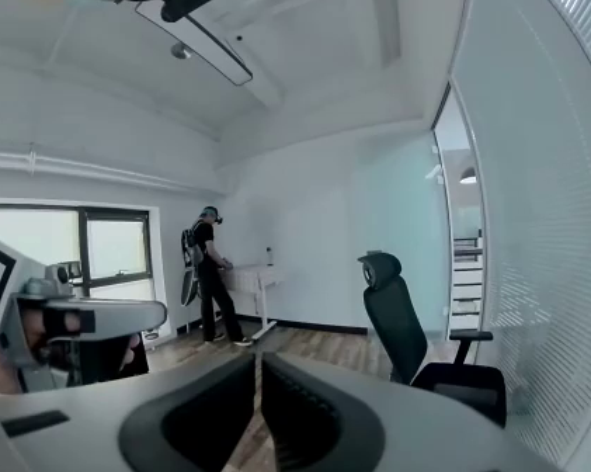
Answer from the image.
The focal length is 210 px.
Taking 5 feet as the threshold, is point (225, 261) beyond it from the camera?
yes

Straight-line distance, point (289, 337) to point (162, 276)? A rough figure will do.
Best guess: 6 feet.

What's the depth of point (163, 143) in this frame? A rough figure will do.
The camera is 8 feet from point (163, 143).

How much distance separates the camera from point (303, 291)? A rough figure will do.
It's 9 feet away.

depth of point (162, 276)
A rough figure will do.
Maybe 8 feet.

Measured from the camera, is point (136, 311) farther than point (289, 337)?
no

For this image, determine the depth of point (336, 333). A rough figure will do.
Maybe 9 feet.

